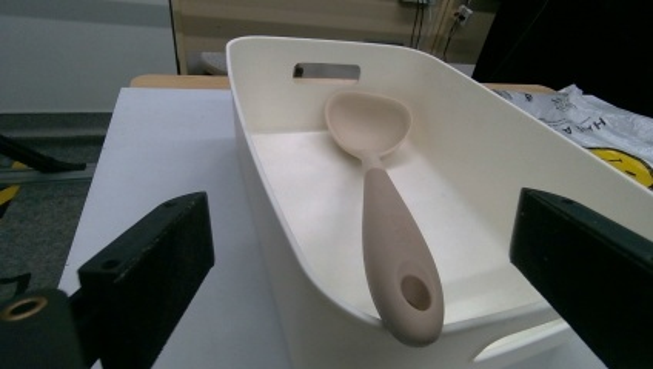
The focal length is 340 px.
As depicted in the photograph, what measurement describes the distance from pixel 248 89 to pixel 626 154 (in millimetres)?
486

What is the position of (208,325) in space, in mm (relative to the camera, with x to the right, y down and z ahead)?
(-65, 77, 182)

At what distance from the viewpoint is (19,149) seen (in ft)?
3.315

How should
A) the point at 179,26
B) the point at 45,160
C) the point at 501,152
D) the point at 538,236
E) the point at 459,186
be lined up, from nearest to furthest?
the point at 538,236 → the point at 501,152 → the point at 459,186 → the point at 45,160 → the point at 179,26

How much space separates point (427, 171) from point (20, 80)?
148.1 cm

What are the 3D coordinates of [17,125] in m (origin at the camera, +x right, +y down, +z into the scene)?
(-1.147, -0.221, 1.231)

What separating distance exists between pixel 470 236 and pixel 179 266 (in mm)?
243

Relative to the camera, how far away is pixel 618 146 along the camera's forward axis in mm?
450

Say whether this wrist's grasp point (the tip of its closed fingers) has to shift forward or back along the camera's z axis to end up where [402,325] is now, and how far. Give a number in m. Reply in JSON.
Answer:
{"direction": "back", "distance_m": 0.030}

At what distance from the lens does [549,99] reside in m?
0.453

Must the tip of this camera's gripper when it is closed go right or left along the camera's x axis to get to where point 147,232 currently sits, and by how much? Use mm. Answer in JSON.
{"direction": "left", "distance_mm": 48}

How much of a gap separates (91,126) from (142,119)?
125.3 centimetres

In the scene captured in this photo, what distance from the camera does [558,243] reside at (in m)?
0.079

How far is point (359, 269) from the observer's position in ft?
0.739

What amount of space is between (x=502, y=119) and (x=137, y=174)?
0.293 metres

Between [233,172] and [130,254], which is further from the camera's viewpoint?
[233,172]

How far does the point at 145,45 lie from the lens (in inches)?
48.19

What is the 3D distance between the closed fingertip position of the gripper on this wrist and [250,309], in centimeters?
11.5

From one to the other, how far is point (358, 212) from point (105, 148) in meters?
0.224

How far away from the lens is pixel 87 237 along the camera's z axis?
214 mm

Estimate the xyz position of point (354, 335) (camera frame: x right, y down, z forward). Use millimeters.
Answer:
(8, 46, 100)

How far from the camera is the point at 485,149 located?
275 mm

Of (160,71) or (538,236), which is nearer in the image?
(538,236)

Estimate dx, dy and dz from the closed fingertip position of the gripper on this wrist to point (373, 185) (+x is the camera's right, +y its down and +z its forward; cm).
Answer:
(1.4, -0.7, 5.7)

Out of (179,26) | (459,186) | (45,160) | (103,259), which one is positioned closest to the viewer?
(103,259)

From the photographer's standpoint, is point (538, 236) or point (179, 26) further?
point (179, 26)

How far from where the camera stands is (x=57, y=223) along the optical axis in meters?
0.933
